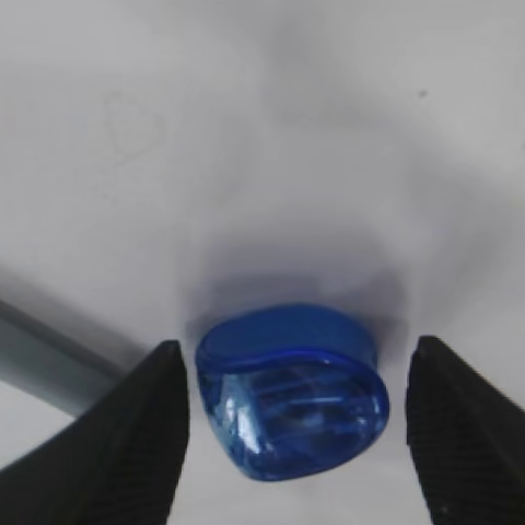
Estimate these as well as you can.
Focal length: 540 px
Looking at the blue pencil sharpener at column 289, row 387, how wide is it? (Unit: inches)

1.4 in

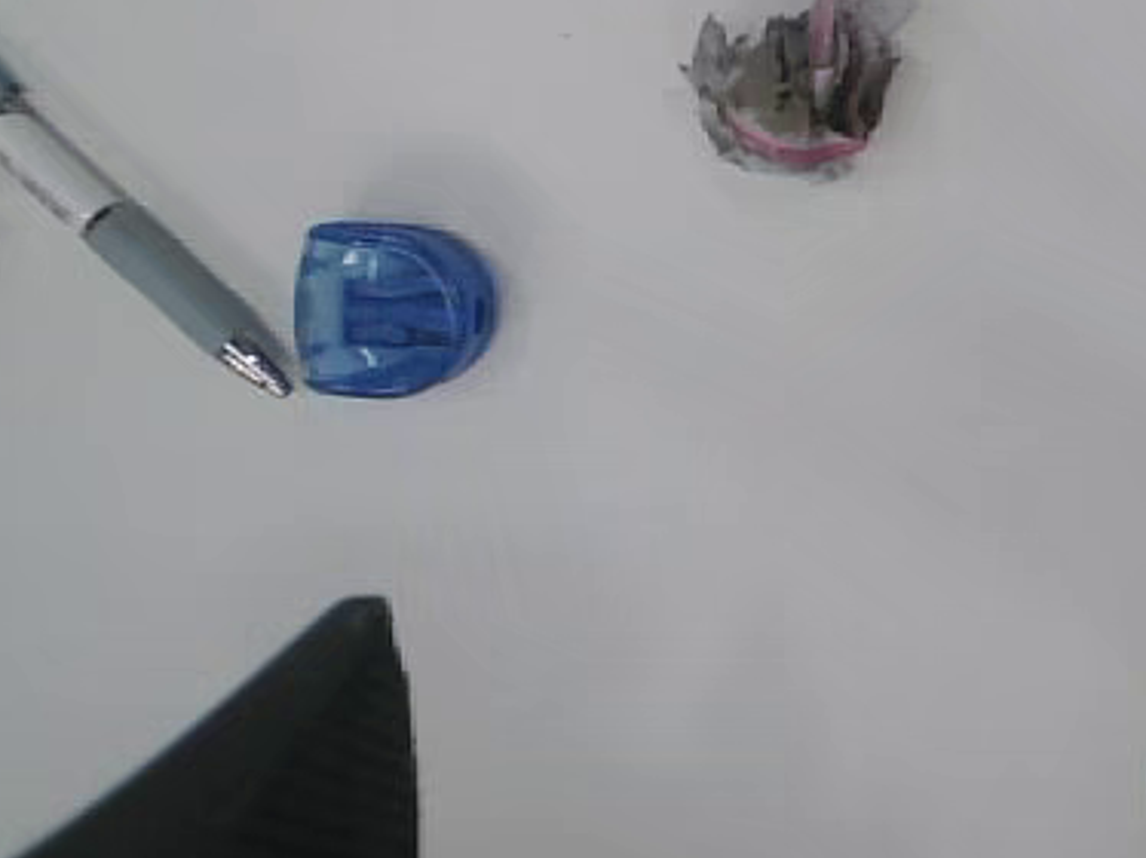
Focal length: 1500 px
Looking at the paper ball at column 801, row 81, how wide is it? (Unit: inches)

1.5 in

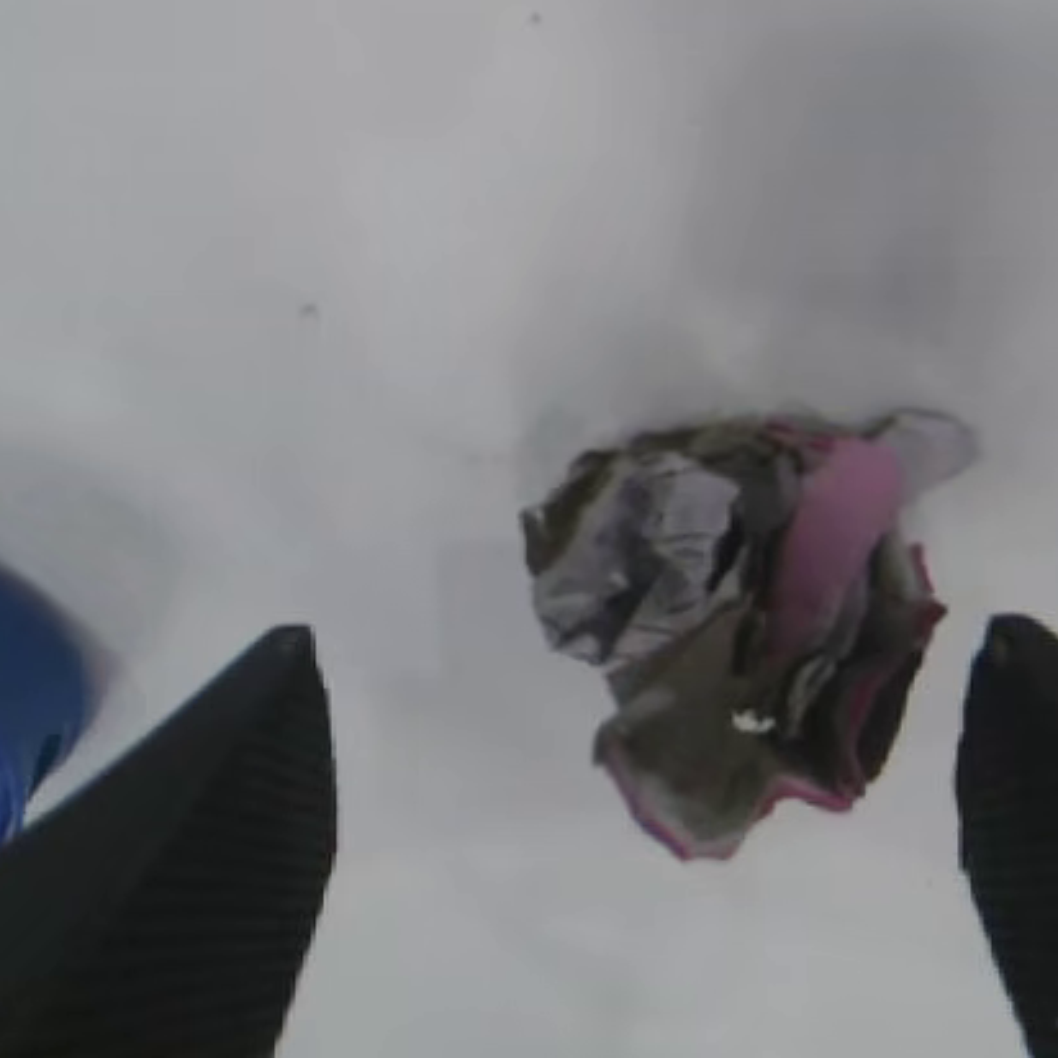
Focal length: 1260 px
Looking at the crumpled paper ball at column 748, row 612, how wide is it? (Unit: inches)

1.5 in

